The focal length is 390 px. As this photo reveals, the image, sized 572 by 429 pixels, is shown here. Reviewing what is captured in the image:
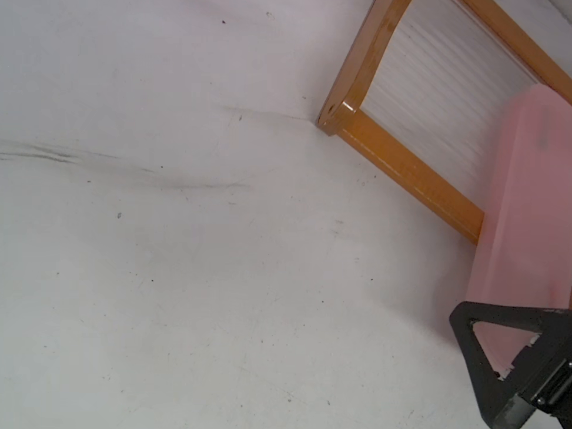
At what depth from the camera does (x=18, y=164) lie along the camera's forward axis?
0.190 meters

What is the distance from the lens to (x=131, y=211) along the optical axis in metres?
0.213

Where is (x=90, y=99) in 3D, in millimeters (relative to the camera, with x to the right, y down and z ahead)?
(-111, -61, 215)

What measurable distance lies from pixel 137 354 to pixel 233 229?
8.8 centimetres

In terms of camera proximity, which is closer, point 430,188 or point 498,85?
point 430,188

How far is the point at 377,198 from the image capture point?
0.982 feet

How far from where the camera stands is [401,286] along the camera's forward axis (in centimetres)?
29.3

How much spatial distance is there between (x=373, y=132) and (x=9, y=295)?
0.234m

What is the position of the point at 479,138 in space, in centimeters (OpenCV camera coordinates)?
(15.0, -5.4, 35.0)

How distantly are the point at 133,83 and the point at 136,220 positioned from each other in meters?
0.077

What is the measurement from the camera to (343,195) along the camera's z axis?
11.23 inches

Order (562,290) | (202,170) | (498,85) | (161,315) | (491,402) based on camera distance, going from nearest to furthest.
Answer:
(491,402), (161,315), (202,170), (562,290), (498,85)

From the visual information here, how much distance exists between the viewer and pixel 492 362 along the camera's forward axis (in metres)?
0.222

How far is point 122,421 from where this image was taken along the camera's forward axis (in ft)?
0.611

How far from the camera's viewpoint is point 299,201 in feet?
0.876

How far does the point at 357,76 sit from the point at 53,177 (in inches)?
7.32

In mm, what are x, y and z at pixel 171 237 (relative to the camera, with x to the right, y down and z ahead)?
(-66, 13, 220)

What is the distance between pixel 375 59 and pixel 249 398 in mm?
210

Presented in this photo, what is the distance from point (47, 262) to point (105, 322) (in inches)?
1.63

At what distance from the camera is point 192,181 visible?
234mm

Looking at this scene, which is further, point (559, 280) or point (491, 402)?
point (559, 280)

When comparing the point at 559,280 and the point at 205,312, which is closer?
the point at 205,312

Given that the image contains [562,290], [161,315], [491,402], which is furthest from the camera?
[562,290]
